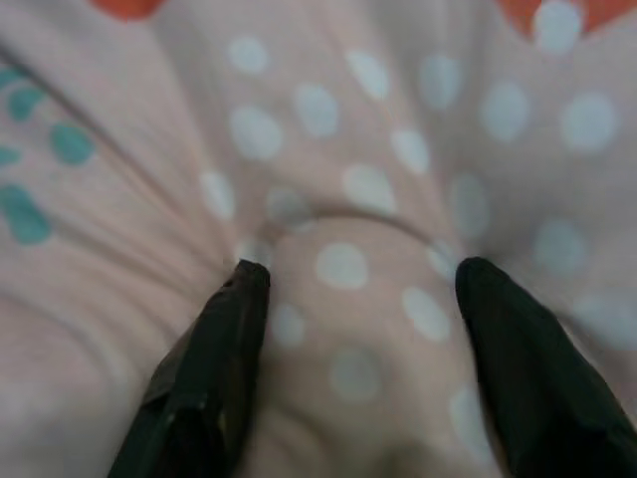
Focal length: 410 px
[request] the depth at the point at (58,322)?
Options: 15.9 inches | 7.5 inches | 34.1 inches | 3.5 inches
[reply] 3.5 inches
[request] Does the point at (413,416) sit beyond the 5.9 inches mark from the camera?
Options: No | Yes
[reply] No
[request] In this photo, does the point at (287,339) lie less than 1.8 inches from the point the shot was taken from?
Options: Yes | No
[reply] No
